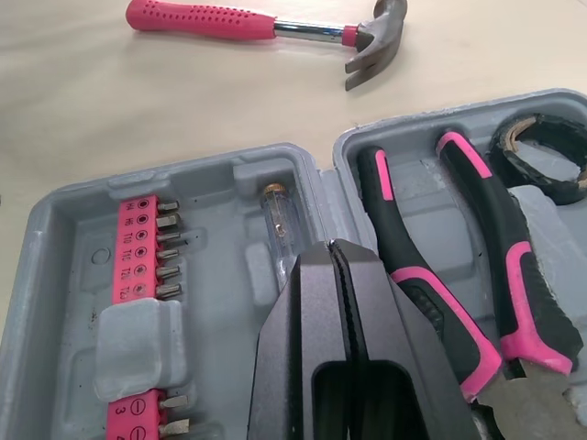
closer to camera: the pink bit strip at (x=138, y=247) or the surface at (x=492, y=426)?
surface at (x=492, y=426)
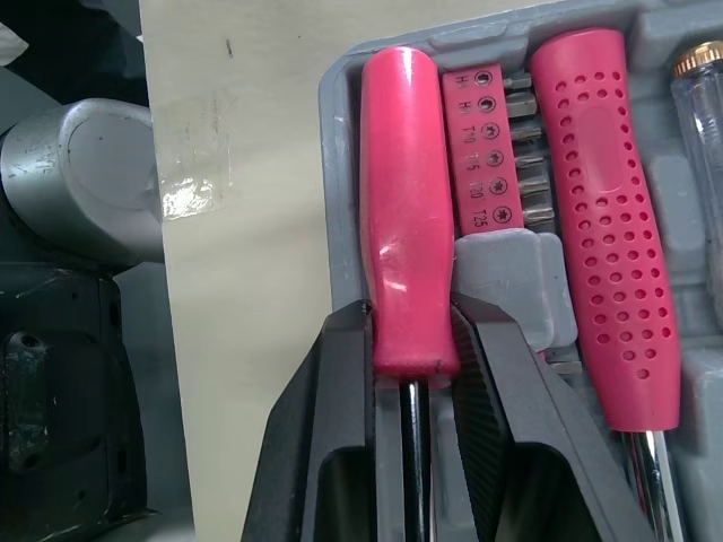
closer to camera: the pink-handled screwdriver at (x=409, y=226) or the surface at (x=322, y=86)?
pink-handled screwdriver at (x=409, y=226)
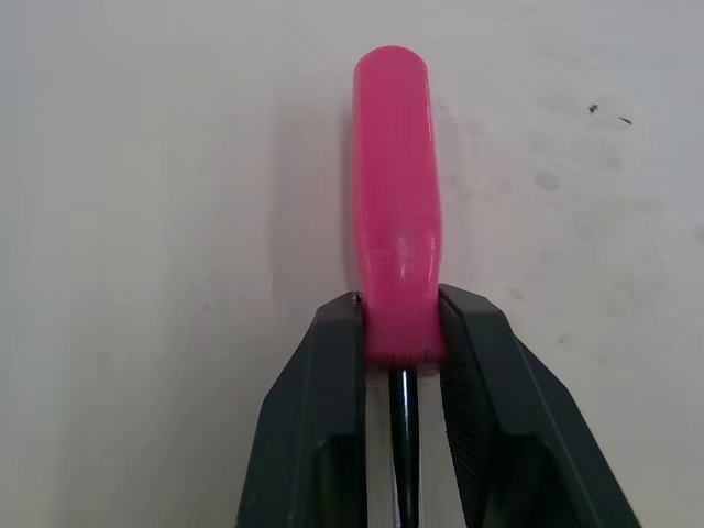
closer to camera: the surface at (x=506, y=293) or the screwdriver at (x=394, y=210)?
screwdriver at (x=394, y=210)
